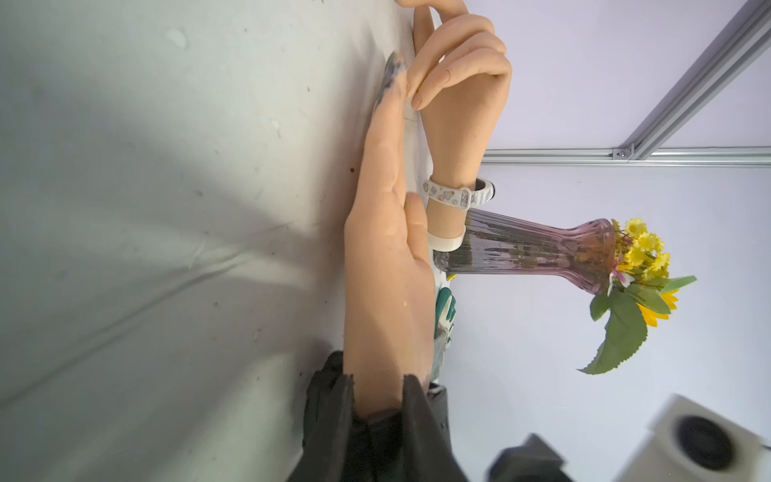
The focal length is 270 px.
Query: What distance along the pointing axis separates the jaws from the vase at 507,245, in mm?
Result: 286 millimeters
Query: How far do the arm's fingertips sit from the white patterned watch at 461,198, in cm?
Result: 19.0 centimeters
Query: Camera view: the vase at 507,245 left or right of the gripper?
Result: Right
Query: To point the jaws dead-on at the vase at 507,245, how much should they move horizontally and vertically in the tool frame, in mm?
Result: 188 millimeters to the right / 100 millimeters down
